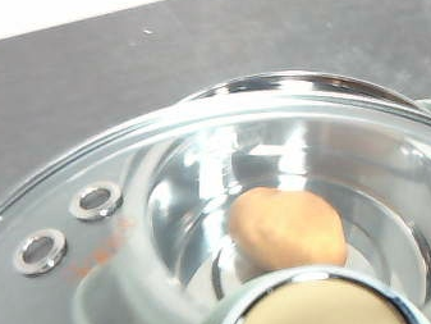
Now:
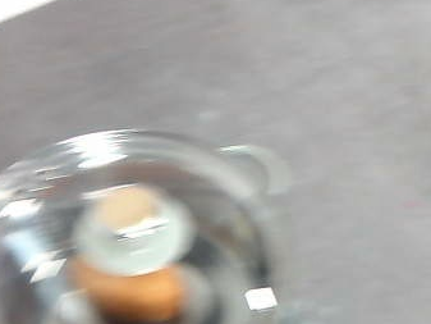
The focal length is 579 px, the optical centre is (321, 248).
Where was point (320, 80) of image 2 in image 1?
out of view
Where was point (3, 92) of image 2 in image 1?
[193, 50]
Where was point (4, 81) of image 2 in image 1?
[196, 41]
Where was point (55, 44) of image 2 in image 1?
[248, 14]
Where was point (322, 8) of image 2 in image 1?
out of view
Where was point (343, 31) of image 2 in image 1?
out of view
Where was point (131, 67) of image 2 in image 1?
[317, 41]
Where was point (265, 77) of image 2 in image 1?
out of view
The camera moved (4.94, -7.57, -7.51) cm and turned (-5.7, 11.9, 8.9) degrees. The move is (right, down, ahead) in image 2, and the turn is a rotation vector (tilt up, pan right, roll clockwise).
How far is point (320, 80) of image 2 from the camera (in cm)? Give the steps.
Same point in image 1: out of view, so can't triangulate
Depth ≈ 76.9 cm
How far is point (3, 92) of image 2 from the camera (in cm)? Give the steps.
Same point in image 1: (193, 50)
Lens distortion: small
Without the rotation = (193, 50) rotated by (5.7, -11.9, -8.9) degrees = (12, 0)
Parallax in y = 0 − 92 = -92 px
Pixels from centre = 0 − 248 = -248 px
Depth = (focal length × move down − pixels from centre × move ahead) / parallax = (579 × (-7.57) − (-248) × (-7.51)) / (-92) = (-4383.03 − 1862.48) / (-92) = -6245.51 / (-92) = 67.9 cm
